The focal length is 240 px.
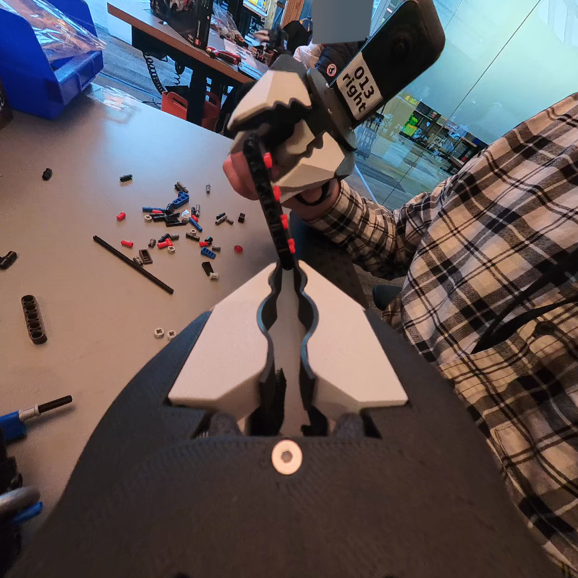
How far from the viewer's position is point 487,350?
8.22 inches

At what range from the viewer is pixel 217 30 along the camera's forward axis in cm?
164.9

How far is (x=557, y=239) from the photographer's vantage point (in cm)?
19.8

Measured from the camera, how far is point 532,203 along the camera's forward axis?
224 mm

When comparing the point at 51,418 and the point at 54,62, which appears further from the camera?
the point at 54,62

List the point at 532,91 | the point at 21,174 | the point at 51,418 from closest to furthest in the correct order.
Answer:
the point at 51,418
the point at 21,174
the point at 532,91

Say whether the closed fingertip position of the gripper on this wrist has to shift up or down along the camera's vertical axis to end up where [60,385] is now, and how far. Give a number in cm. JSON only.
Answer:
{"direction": "down", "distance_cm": 8.0}

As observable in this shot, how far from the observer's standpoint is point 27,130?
296mm

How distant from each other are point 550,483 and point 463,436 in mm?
209

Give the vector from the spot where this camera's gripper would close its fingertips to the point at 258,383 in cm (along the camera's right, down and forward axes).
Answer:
(-0.9, 4.2, -8.3)

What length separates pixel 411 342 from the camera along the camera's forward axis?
266 mm

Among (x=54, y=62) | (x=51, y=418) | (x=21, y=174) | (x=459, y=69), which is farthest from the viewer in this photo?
(x=459, y=69)

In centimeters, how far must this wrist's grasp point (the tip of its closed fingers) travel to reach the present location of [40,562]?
13.4

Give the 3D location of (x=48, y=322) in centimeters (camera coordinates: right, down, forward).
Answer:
(-17.9, 2.5, 18.1)

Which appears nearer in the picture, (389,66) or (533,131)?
(389,66)

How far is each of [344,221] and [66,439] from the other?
354mm

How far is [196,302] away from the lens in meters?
0.242

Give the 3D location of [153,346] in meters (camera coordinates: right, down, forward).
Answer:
(-0.112, 0.048, 0.200)

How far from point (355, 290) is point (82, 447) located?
29.8cm

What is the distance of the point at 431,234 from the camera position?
0.989 ft

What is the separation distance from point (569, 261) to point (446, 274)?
9.2 centimetres

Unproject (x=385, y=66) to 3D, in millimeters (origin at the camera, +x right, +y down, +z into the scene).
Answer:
(77, -176, 192)

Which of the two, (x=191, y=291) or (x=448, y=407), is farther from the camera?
(x=191, y=291)

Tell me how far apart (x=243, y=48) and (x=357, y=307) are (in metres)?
2.374

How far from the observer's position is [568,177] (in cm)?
21.2

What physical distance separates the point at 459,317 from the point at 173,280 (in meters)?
0.286

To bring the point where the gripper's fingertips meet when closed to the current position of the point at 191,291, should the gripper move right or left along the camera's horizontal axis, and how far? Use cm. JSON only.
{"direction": "left", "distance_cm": 10.0}
